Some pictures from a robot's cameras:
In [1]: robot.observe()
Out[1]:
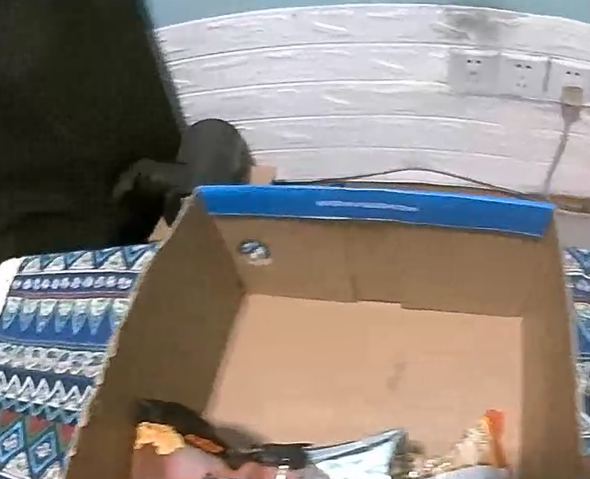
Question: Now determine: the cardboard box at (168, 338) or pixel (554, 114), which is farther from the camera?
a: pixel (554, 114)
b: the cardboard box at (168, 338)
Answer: a: pixel (554, 114)

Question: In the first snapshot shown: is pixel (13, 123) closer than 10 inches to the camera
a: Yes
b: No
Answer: b: No

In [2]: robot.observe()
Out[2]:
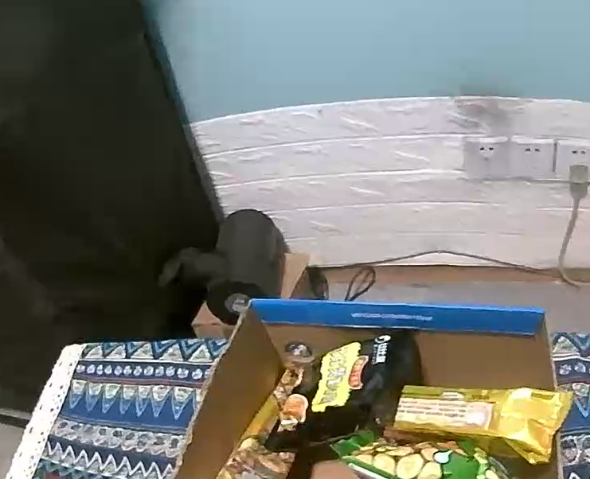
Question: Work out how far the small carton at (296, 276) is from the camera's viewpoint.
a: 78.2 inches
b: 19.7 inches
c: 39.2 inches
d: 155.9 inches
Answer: c: 39.2 inches

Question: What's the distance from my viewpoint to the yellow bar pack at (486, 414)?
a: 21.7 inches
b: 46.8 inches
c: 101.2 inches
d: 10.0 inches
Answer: d: 10.0 inches

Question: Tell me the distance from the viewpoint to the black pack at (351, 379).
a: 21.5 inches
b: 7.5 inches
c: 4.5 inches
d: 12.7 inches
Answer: d: 12.7 inches

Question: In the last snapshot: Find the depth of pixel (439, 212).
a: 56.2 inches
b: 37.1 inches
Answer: b: 37.1 inches

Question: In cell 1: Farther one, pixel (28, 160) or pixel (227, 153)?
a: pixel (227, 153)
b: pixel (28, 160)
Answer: a: pixel (227, 153)

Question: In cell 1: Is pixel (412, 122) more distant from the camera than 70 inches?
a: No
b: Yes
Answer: a: No

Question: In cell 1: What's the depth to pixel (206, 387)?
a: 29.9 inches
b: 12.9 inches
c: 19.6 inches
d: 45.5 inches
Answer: b: 12.9 inches

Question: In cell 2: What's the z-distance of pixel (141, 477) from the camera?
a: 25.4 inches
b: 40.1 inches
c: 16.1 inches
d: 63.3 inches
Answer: c: 16.1 inches

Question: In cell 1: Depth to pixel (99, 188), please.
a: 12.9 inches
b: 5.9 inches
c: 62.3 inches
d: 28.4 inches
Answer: d: 28.4 inches

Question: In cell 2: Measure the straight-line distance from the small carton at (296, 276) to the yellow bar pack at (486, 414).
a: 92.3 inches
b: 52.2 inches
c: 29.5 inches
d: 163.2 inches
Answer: c: 29.5 inches

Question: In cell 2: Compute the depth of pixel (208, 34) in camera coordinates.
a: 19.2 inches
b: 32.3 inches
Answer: b: 32.3 inches

